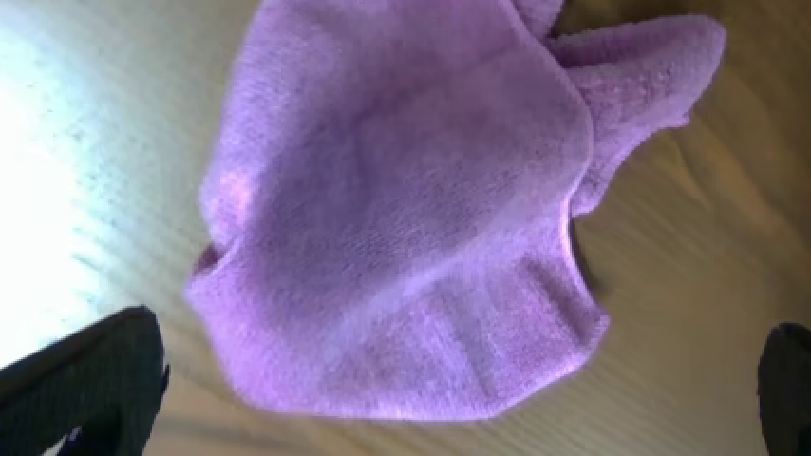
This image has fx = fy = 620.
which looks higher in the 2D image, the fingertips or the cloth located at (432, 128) the cloth located at (432, 128)
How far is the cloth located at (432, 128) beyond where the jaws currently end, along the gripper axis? 122 mm
